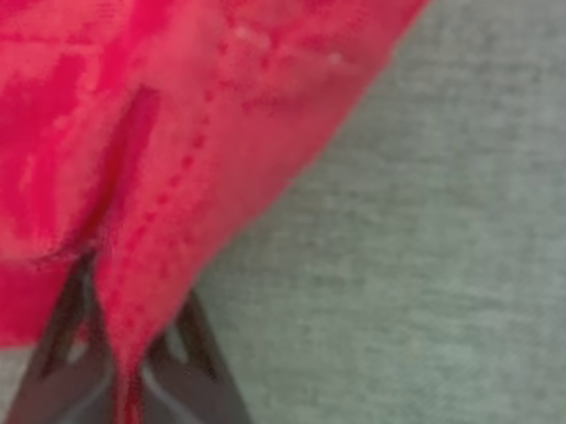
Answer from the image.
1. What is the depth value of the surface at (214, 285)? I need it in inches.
about 3.8 in
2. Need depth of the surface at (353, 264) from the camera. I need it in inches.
about 3.9 in
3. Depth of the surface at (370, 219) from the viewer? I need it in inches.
about 3.9 in
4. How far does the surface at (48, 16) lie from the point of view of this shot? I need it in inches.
about 3.4 in
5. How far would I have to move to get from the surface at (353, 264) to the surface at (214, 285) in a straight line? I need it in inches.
about 0.7 in
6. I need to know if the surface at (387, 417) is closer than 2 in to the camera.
no
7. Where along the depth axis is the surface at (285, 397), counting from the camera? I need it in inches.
about 3.9 in
